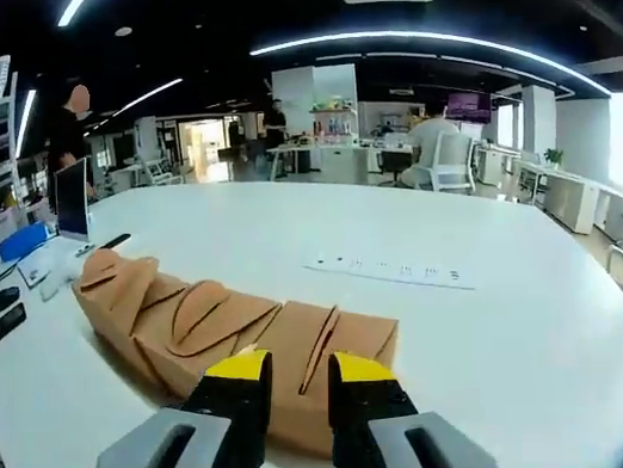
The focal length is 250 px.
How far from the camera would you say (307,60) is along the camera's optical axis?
13.900ft

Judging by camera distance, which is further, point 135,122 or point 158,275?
point 135,122

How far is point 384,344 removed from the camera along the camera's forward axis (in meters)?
0.153

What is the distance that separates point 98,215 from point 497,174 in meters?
5.395

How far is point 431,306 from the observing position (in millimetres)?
304

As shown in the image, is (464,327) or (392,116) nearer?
(464,327)

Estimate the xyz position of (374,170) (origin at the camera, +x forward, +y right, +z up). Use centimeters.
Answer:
(414.1, 108.4, 109.8)

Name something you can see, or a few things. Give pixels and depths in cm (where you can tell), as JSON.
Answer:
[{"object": "white table", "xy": [532, 342]}, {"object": "phone", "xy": [1, 320]}, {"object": "laptop", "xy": [71, 198]}, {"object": "white power strip", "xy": [389, 271], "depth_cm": 39.0}]

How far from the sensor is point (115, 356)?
217 millimetres

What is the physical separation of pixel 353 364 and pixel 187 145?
18.798ft

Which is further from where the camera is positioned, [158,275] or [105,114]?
[105,114]

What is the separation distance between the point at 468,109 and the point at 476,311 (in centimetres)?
289.7

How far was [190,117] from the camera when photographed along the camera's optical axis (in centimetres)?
459.3

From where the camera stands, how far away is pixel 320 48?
3.745m

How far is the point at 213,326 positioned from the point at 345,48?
200.52 inches

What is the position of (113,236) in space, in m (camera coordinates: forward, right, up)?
(0.582, -0.589, -0.007)

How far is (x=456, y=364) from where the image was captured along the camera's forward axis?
21.0cm

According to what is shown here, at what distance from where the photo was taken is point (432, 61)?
3.754m
